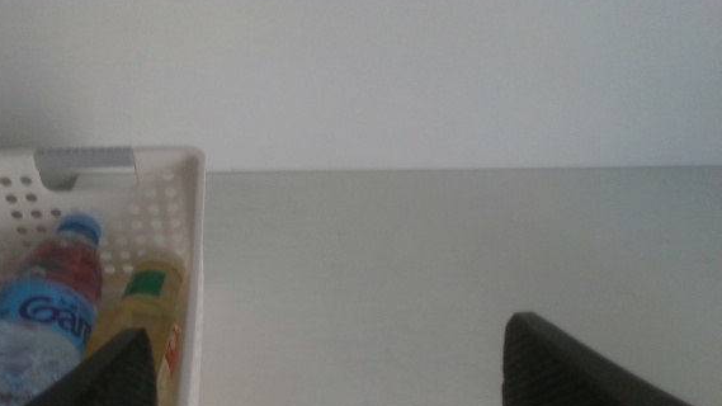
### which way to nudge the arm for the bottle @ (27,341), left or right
Left

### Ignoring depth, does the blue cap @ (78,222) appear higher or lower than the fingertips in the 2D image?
Higher

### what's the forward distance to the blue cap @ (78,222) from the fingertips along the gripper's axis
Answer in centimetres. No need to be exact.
About 32 centimetres

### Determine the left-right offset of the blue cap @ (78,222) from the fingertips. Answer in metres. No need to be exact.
Left by 0.19 metres

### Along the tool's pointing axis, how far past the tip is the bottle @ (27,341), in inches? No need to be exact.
About 7 inches

